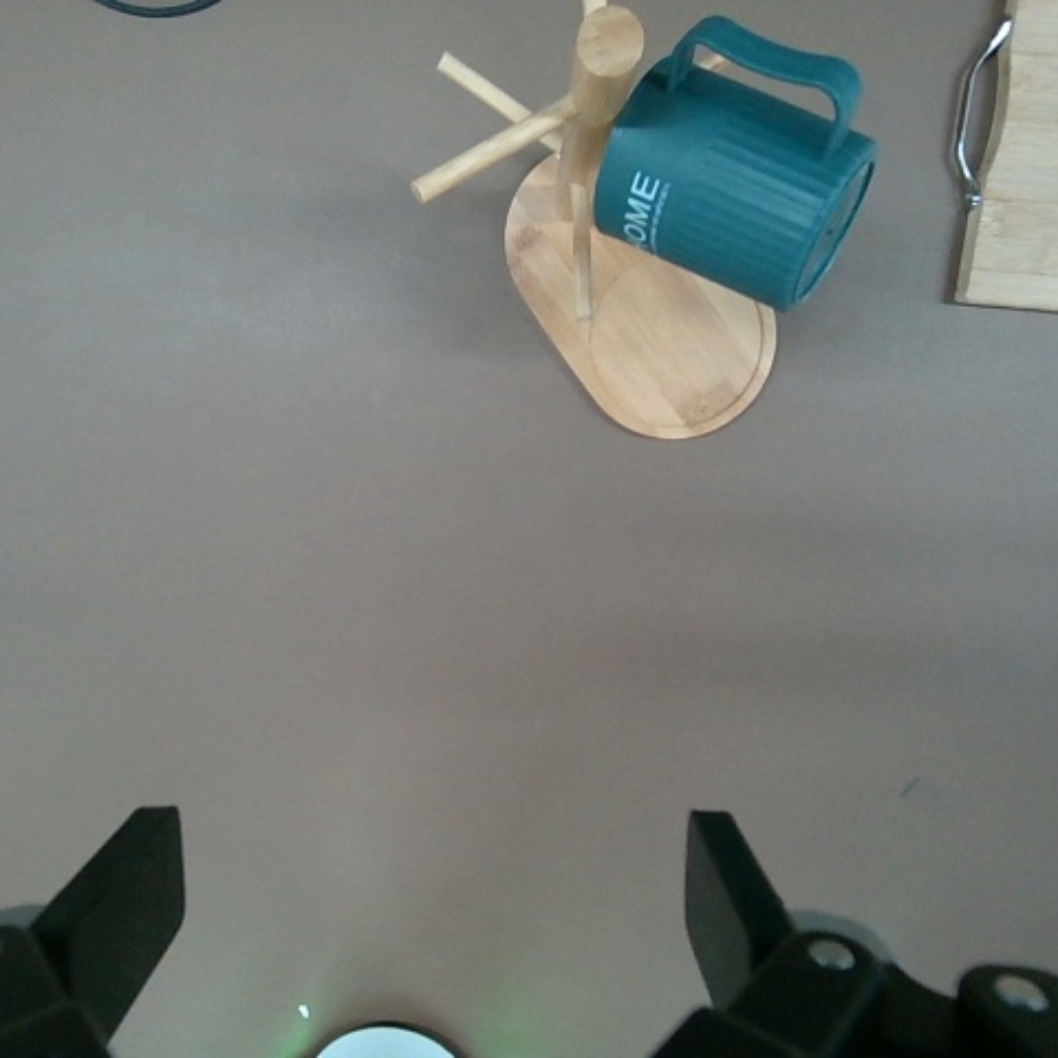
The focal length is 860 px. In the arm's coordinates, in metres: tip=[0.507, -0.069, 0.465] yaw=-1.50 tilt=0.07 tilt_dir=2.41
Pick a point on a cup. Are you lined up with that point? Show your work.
Cup: at (735, 186)
Spot straight below the gripper: (506, 535)
Gap right in the picture ≈ 0.104 m
Gap up in the picture ≈ 0.177 m
Picture right, in the arm's axes = (cos(yaw), sin(yaw)) = (cos(-1.50), sin(-1.50)) = (0.071, -0.997)
Picture up, in the arm's axes = (-sin(yaw), cos(yaw)) = (0.997, 0.071)
Move = gap right × picture right + gap up × picture up = 0.104 × (0.071, -0.997) + 0.177 × (0.997, 0.071) = (0.184, -0.091) m
New position = tip + move = (0.507, -0.069) + (0.184, -0.091) = (0.691, -0.160) m
Length of the move = √(0.184² + (-0.091)²) = 0.205 m
Lined up (within 0.02 m)? 0.205 ≥ 0.02, so no
